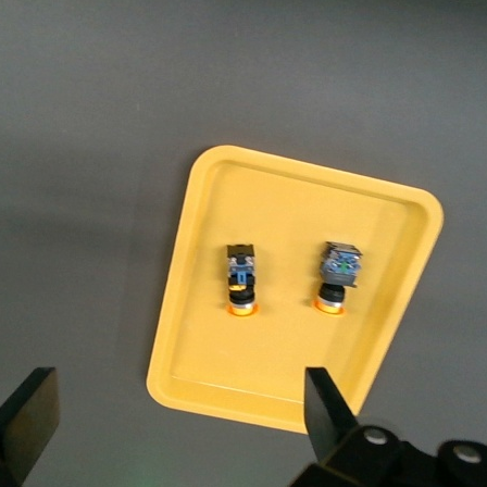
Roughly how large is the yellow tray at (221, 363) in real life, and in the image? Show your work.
True size ≈ 26.7 cm
Edge pixels: (169, 269), (399, 322)
Apparent size = √((399 − 169)² + (322 − 269)²) = 236 px
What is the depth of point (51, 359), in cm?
54.3
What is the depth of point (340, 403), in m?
0.12
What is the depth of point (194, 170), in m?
0.42
